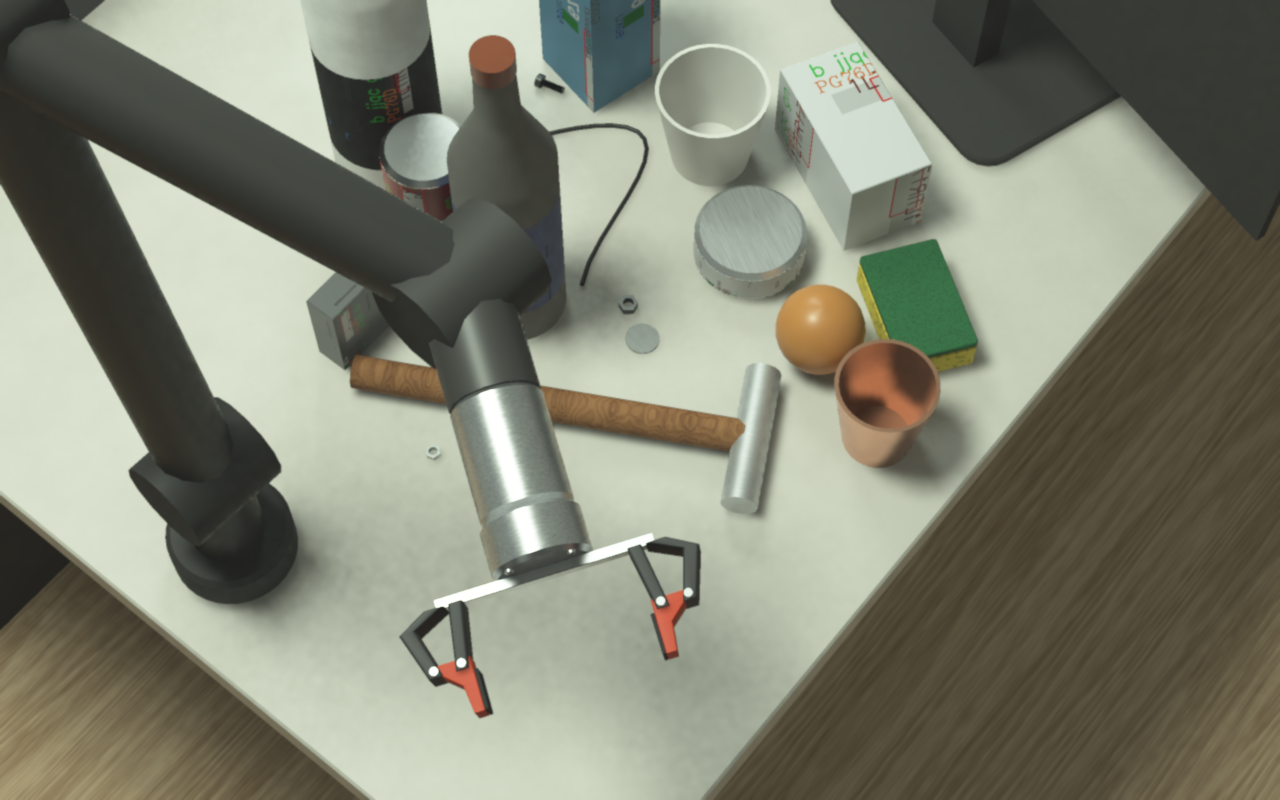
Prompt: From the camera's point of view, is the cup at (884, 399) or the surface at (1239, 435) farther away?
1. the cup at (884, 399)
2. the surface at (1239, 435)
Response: 2

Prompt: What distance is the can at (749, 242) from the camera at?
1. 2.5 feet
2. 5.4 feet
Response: 2

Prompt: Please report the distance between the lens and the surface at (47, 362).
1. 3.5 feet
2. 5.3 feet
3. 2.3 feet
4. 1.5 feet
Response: 2

